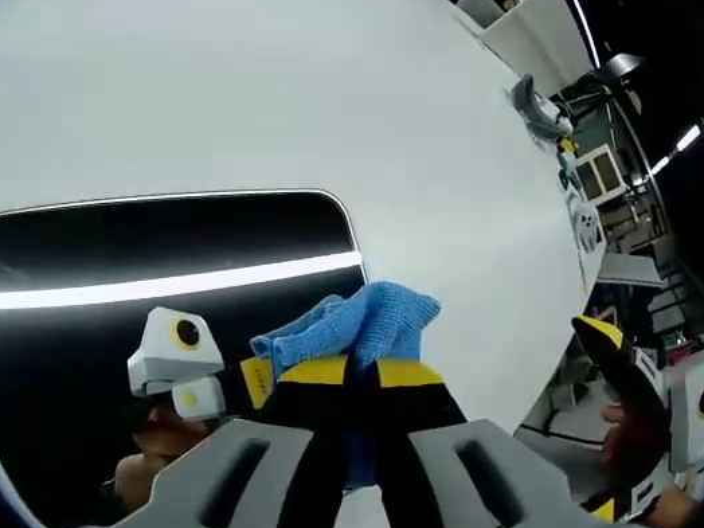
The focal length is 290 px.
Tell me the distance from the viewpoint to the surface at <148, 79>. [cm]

10.9

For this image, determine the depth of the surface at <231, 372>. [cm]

10.8

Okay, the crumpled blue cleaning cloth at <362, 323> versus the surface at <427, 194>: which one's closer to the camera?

crumpled blue cleaning cloth at <362, 323>

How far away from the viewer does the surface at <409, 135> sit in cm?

22.5

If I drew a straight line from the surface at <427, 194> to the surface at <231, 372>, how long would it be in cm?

18.4

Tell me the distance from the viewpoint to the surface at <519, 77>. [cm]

81.6

